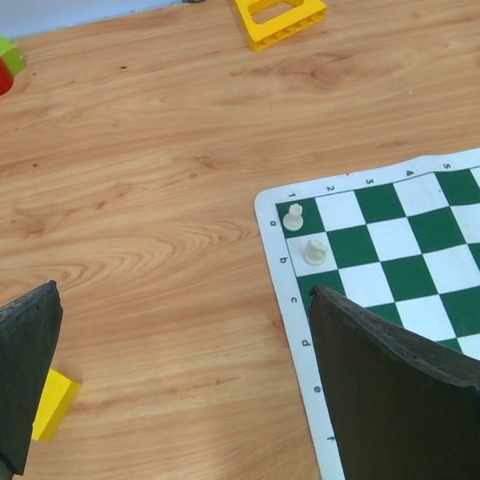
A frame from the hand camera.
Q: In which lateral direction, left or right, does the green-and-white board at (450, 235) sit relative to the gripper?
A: Right
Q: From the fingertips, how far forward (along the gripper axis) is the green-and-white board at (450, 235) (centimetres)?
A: About 16.3 cm
